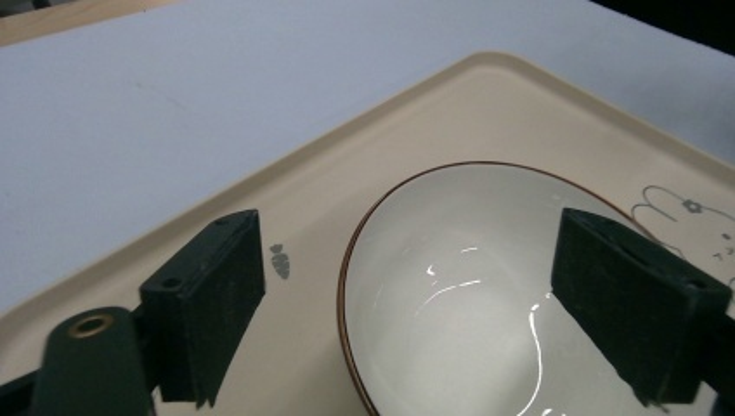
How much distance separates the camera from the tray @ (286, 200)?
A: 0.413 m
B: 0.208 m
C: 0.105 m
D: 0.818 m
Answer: B
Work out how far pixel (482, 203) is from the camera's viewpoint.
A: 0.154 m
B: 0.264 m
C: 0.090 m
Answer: A
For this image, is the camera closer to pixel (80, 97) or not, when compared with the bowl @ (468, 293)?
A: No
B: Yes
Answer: A
